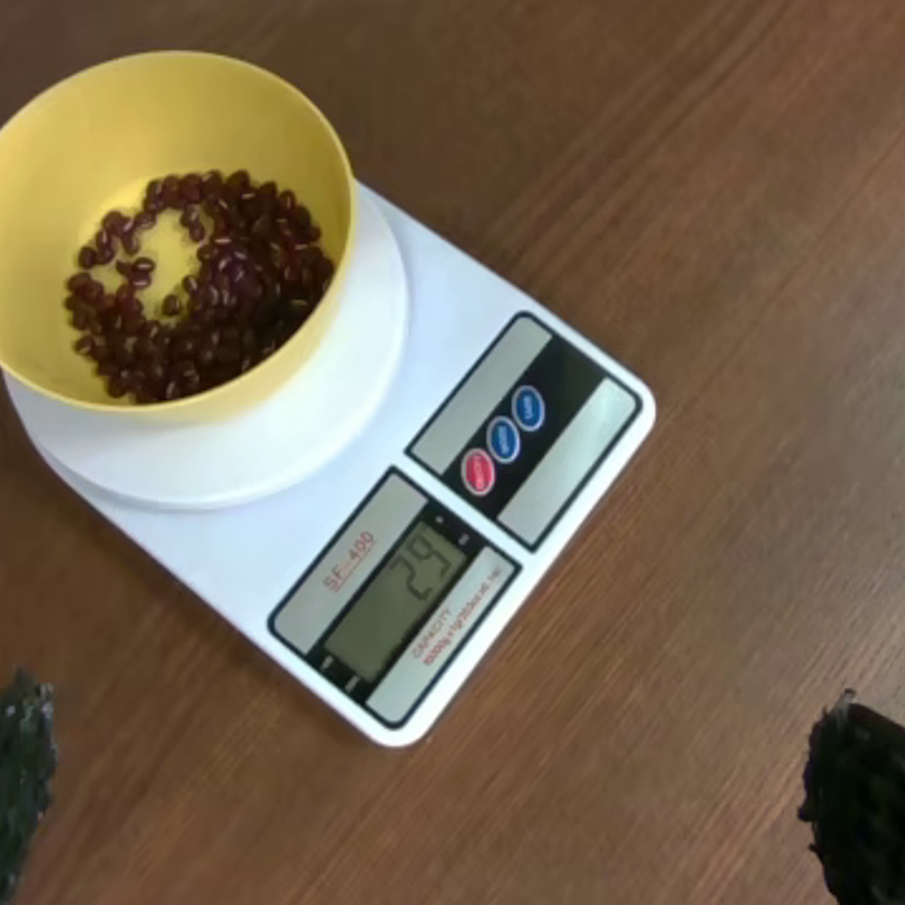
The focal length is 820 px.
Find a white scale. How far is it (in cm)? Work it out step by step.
Position in the image: (366, 513)
Edges: (192, 588), (457, 251)
Apparent size = sqrt((457 - 192)**2 + (588 - 251)**2) = 429 px
Actual size ~ 15.0 cm
Distance = focal length * actual size / apparent size = 820 * 15.0 / 429 = 28.7 cm
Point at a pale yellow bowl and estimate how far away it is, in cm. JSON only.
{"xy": [175, 112], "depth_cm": 26.9}
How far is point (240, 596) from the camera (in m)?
0.268
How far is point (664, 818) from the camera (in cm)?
26.6
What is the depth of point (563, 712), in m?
0.276
